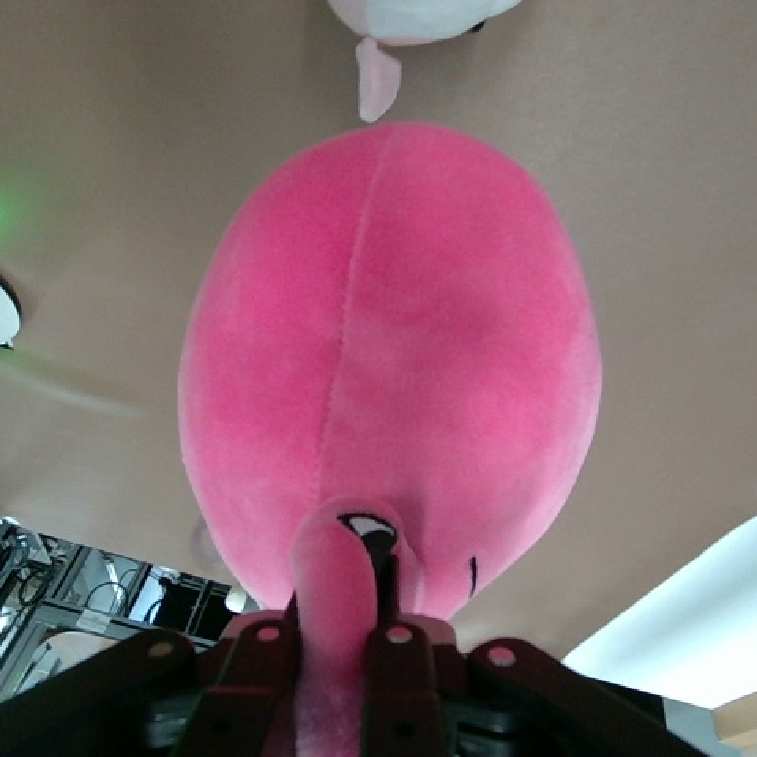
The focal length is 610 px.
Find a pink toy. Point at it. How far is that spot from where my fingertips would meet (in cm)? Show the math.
Where the fingertips would meet: pixel (351, 616), depth ≈ 16.4 cm
Pink toy: pixel (393, 369), depth ≈ 17.2 cm
Ahead = object depth − fingertip depth = 17.2 − 16.4 = 0.8 cm
Right of the fingertips ≈ 1.1 cm
Down from the fingertips ≈ -6.7 cm
Straight-line distance = √(ahead² + right² + down²) = √(0.8² + 1.1² + (-6.7)²) = 6.8 cm
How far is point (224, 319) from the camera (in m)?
0.186
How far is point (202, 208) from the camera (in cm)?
58.8
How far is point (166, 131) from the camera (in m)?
0.535
